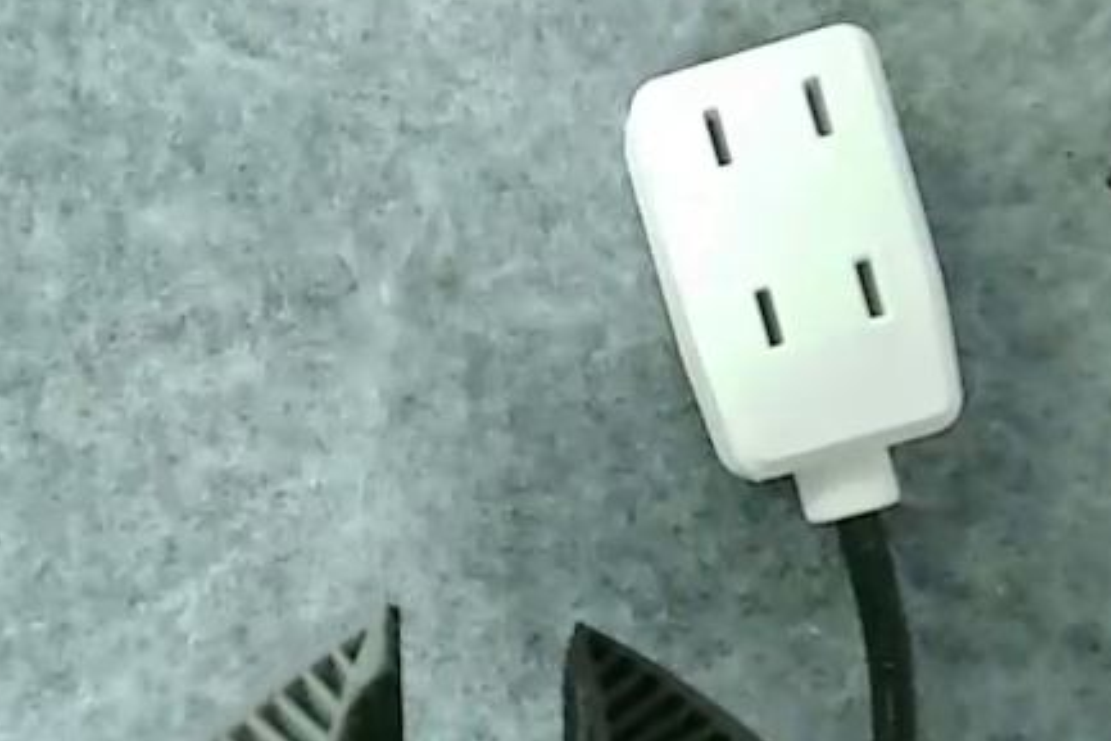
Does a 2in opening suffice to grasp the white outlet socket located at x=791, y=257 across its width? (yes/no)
Yes.
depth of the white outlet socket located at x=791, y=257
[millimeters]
Around 123mm.
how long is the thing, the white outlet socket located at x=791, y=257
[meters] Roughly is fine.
Around 0.04m.
